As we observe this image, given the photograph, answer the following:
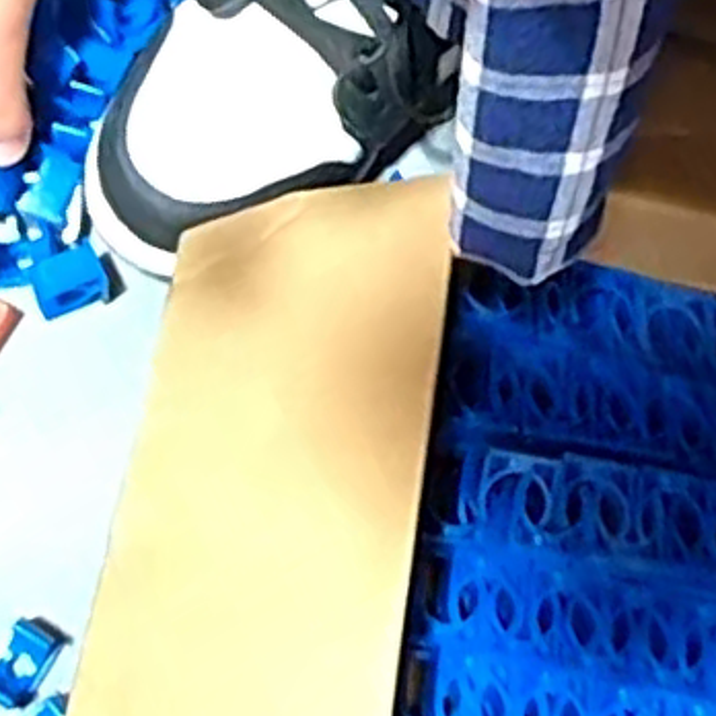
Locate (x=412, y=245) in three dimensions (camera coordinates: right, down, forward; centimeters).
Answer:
(1.6, -3.3, 34.4)

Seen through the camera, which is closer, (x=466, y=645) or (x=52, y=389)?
(x=466, y=645)

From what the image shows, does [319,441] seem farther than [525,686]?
No

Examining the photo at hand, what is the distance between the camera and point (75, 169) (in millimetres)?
413

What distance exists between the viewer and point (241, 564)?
0.333 meters

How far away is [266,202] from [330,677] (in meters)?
0.155

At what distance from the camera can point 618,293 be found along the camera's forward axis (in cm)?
40.3

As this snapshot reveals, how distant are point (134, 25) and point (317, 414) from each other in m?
0.182

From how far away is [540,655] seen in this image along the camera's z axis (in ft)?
1.238

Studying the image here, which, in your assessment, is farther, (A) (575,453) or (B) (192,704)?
(A) (575,453)

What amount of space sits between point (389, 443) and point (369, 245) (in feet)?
0.205

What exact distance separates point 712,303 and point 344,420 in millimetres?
149

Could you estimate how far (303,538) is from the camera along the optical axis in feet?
1.080

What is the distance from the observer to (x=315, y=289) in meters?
0.356

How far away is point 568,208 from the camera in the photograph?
0.971 feet

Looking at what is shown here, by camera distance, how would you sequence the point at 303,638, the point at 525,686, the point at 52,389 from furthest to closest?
the point at 52,389 > the point at 525,686 > the point at 303,638

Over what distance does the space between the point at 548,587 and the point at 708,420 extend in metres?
0.076

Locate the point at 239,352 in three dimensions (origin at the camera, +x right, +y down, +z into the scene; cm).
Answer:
(-3.6, -0.2, 35.8)

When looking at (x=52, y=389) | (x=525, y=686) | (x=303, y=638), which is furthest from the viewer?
(x=52, y=389)

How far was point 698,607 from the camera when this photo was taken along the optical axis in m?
0.391

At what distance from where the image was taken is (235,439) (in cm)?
34.5

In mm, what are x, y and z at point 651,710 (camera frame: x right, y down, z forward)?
(92, 111, 380)
